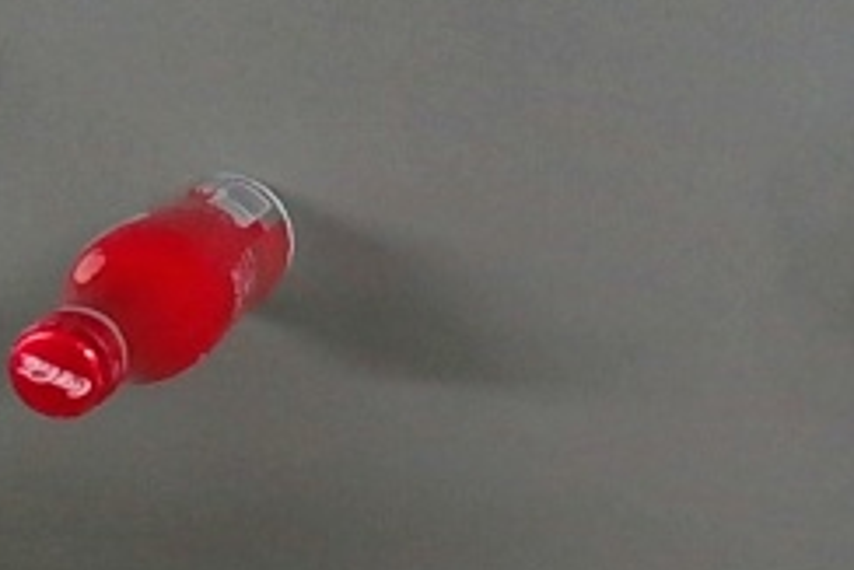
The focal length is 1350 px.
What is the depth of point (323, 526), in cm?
57.6
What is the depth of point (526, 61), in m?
0.508
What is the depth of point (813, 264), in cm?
52.6
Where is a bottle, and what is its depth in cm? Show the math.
Location: (162, 285)
Opposite edges: (112, 229), (186, 367)
Apparent size = √((186 - 112)² + (367 - 229)²) = 157 px
True size ≈ 5.1 cm
Depth = focal length × true size / apparent size = 1350 × 5.1 / 157 = 43.9 cm
